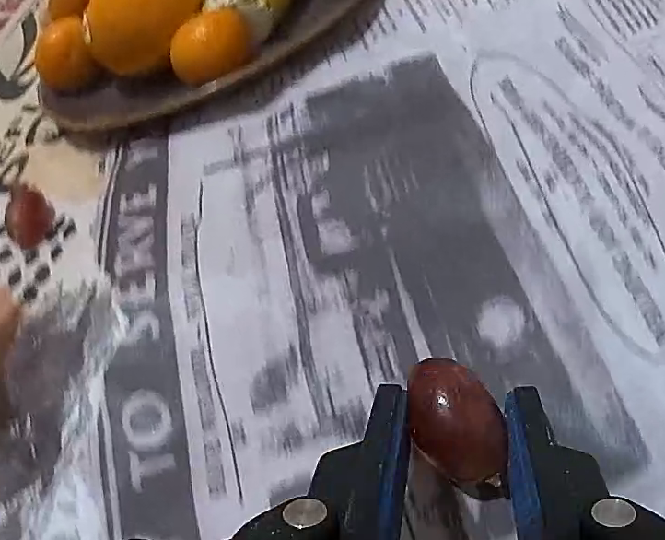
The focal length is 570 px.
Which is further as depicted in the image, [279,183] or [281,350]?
[279,183]

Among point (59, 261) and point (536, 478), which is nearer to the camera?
point (536, 478)

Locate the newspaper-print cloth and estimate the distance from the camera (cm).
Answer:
(651, 175), 14.9 cm

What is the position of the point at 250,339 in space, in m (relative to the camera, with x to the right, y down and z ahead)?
(-0.024, 0.020, 0.164)

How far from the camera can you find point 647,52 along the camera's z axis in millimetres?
179

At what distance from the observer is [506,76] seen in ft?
0.63

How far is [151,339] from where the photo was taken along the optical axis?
0.566 feet

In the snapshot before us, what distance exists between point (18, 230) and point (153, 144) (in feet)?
0.22

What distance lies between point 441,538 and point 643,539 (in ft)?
0.21

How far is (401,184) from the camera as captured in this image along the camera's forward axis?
17.9 centimetres

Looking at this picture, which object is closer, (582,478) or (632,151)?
(582,478)

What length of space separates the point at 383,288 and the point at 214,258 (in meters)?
0.06

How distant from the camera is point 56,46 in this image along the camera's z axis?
24.5 cm

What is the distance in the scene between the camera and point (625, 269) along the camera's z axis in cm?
13.8

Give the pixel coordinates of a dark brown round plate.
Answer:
(318, 22)

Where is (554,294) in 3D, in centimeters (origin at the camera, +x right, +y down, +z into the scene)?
(5.8, 0.6, 14.1)

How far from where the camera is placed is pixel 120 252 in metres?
0.20

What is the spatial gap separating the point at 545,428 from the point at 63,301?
16.6 cm

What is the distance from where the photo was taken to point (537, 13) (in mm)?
206
